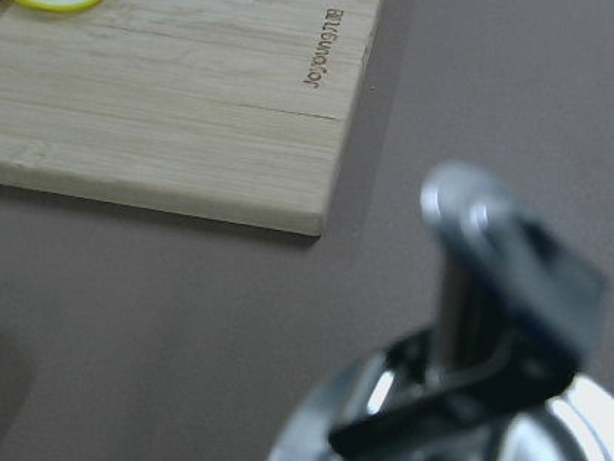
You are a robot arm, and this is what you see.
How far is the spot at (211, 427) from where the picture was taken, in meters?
It's roughly 0.27m from the lens.
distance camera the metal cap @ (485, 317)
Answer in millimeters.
154mm, roughly.
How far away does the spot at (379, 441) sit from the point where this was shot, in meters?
About 0.19m.
